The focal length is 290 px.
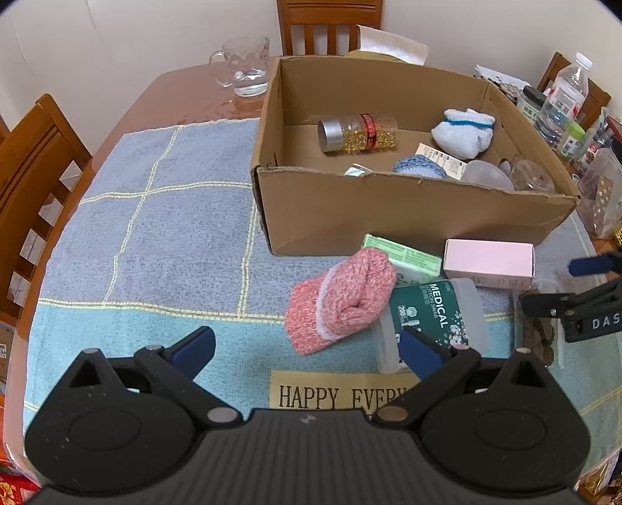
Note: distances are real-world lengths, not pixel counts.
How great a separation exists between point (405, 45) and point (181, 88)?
1.386 ft

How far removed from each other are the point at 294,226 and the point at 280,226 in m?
0.010

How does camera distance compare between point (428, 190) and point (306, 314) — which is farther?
point (306, 314)

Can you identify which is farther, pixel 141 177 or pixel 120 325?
pixel 141 177

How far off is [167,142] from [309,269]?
290 millimetres

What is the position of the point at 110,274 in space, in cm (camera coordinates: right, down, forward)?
(-20.2, 1.3, 24.6)

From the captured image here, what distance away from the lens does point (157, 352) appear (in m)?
0.088

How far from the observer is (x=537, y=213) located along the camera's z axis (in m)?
0.186

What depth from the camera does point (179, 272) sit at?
24.8 centimetres

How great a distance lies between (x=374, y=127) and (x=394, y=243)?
0.534 feet

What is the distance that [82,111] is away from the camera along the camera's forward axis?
3.289ft

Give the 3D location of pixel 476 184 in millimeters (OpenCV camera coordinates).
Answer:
(111, -51, 164)

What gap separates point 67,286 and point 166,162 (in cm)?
19.9

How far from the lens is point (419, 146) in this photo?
30.9cm

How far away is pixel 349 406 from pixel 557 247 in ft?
1.024

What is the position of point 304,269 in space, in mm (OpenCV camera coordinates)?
(-4, 6, 249)

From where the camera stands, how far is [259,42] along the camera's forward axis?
38.5 centimetres

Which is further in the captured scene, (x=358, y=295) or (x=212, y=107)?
(x=212, y=107)

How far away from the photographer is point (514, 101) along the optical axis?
443 millimetres

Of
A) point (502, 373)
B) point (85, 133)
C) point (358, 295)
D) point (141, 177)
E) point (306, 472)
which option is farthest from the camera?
point (85, 133)

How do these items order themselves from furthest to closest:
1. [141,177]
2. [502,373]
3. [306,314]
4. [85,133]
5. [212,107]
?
[85,133]
[212,107]
[141,177]
[306,314]
[502,373]

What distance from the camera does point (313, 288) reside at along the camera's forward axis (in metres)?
0.203

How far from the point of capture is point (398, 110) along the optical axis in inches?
12.84
